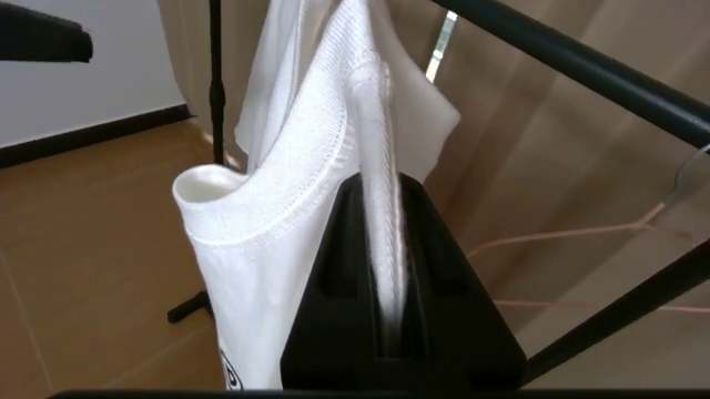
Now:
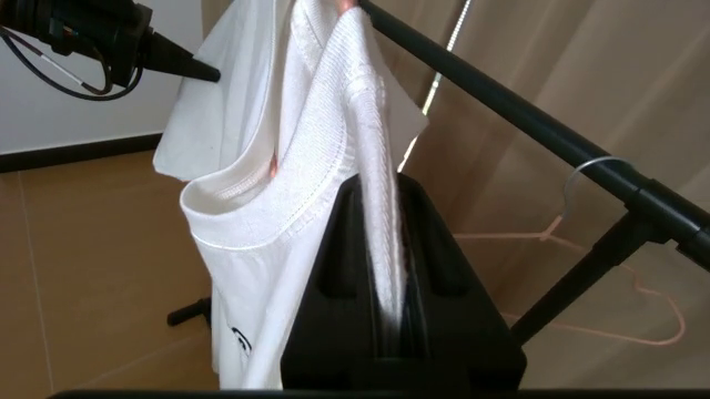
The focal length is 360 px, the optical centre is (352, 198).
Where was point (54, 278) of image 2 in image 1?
[38, 288]
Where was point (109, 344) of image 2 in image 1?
[109, 350]
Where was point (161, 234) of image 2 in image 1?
[147, 227]
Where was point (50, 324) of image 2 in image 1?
[41, 337]
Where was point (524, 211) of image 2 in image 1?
[555, 179]
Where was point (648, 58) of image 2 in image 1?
out of view
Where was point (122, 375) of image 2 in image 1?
[129, 380]
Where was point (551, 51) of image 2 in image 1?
out of view
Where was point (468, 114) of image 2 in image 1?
[488, 75]
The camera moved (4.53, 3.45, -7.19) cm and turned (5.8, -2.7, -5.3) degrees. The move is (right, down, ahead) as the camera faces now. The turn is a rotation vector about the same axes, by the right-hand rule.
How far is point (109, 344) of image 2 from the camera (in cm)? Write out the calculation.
Match in image 1: (109, 350)
Lens distortion: small
Corrected for the turn = (109, 350) rotated by (-5.8, 2.7, 5.3) degrees = (108, 366)
Shift in y = 366 − 344 = 22 px
Pixels from centre = 366 − 198 = 168 px
Depth = (focal length × move down − pixels from centre × move ahead) / shift = (360 × 3.45 − 168 × (-7.19)) / 22 = (1242 − (-1207.92)) / 22 = 2449.92 / 22 = 111.4 cm
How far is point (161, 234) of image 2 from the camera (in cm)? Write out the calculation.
Match in image 1: (147, 227)
Lens distortion: small
Corrected for the turn = (147, 227) rotated by (-5.8, 2.7, 5.3) degrees = (163, 245)
Shift in y = 245 − 234 = 11 px
Pixels from centre = 245 − 198 = 47 px
Depth = (focal length × move down − pixels from centre × move ahead) / shift = (360 × 3.45 − 47 × (-7.19)) / 11 = (1242 − (-337.93)) / 11 = 1579.93 / 11 = 143.6 cm
